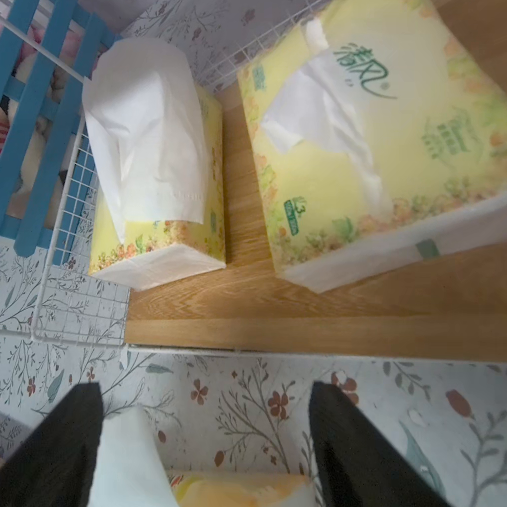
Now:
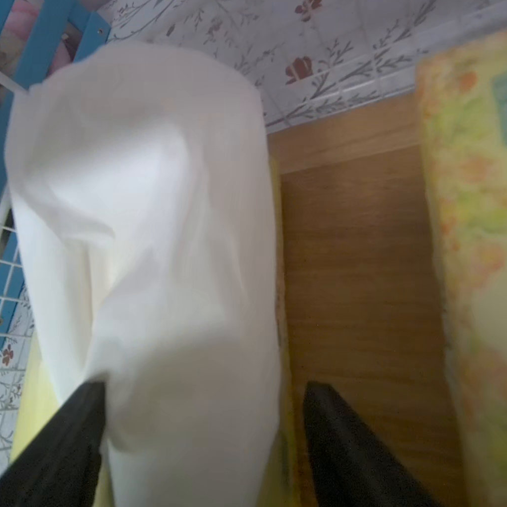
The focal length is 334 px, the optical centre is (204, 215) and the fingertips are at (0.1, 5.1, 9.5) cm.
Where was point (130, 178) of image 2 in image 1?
[136, 103]
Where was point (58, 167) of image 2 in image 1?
[105, 101]
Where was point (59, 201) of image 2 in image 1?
[106, 117]
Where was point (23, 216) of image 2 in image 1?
[92, 124]
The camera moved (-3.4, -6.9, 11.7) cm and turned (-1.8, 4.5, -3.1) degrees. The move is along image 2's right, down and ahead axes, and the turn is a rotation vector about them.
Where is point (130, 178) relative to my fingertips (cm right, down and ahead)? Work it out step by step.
Match in image 1: (136, 103)
Lens distortion: small, but non-square pixels can throw off triangulation
Estimated depth ≈ 9.3 cm
Right of the camera = (x - centre x) × depth / focal length = (130 - 204) × 9.3 / 334 = -2.1 cm
Down from the camera = (y - centre y) × depth / focal length = (178 - 215) × 9.3 / 334 = -1.0 cm
Offset = (right, down, depth) - fingertips = (-2.1, -1.0, 9.3) - (0.1, 5.1, 9.5) = (-2.2, -6.1, -0.2) cm
Would closing now pinch that exact spot? no
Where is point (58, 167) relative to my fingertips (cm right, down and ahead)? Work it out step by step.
Match in image 1: (105, 101)
Lens distortion: small, but non-square pixels can throw off triangulation
Estimated depth ≈ 10.0 cm
Right of the camera = (x - centre x) × depth / focal length = (58 - 204) × 10.0 / 334 = -4.4 cm
Down from the camera = (y - centre y) × depth / focal length = (167 - 215) × 10.0 / 334 = -1.4 cm
Offset = (right, down, depth) - fingertips = (-4.4, -1.4, 10.0) - (0.1, 5.1, 9.5) = (-4.5, -6.5, 0.5) cm
Would closing now pinch that exact spot? no
